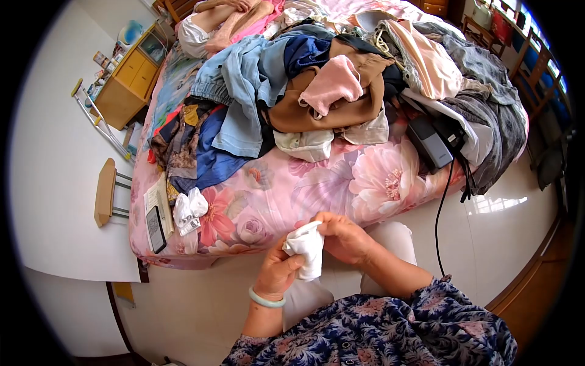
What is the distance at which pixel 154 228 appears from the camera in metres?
0.49

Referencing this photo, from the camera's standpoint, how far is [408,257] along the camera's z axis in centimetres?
34.7

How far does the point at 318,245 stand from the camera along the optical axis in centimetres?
28.7

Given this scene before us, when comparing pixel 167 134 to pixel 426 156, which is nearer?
pixel 426 156

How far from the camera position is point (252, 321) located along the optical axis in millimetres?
279

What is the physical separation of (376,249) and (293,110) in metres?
0.34

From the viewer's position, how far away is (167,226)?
481 millimetres

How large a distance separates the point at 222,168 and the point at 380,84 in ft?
1.47

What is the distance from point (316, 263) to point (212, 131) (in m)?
0.43

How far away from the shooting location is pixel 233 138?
48.1cm

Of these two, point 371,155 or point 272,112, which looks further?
point 272,112

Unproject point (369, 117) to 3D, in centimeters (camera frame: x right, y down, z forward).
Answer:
(15.4, -12.5, 35.3)

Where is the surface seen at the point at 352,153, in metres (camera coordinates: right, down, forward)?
(0.128, -0.053, 0.402)

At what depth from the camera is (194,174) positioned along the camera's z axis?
18.61 inches

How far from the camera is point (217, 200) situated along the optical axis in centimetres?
46.7

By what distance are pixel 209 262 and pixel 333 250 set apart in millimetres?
868

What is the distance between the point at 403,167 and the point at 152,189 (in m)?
0.84

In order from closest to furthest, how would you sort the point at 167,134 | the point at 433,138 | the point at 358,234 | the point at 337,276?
1. the point at 358,234
2. the point at 433,138
3. the point at 167,134
4. the point at 337,276

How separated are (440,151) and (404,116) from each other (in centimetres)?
13.3

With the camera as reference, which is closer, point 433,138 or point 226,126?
point 433,138

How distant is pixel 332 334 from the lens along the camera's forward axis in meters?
0.21

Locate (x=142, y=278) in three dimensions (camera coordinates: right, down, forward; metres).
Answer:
(-1.373, 0.909, 1.072)

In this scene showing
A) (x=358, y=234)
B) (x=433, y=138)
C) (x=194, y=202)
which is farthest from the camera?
(x=194, y=202)
